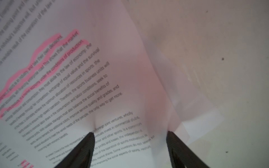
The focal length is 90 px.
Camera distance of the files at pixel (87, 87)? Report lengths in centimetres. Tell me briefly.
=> Around 9.4 centimetres.
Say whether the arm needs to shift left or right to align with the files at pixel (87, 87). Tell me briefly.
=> Going by the photo, left.
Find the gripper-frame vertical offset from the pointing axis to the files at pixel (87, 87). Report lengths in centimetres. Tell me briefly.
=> Move 4.2 centimetres up.
